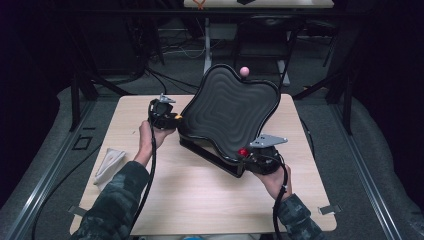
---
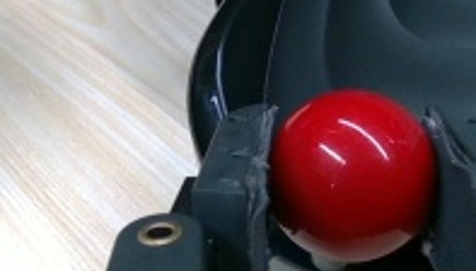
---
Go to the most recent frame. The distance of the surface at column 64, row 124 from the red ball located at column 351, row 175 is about 22.6 cm.
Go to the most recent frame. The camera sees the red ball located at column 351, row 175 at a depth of 8.6 cm.
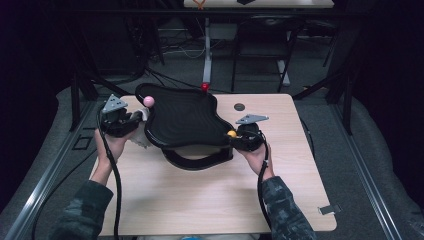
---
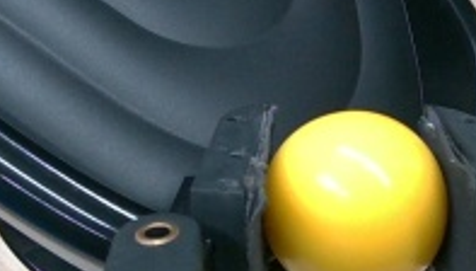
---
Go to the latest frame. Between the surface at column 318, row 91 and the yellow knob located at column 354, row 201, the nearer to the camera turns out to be the yellow knob located at column 354, row 201.
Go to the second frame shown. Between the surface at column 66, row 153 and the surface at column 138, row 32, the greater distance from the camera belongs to the surface at column 138, row 32.
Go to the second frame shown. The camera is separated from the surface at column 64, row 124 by 28.4 cm.
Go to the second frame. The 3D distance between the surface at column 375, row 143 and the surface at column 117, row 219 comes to 18.4 cm.
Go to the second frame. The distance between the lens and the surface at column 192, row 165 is 26.3 cm.
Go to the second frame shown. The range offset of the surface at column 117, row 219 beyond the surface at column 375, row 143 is 16.3 cm.
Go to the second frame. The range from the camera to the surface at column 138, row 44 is 31.3 cm.
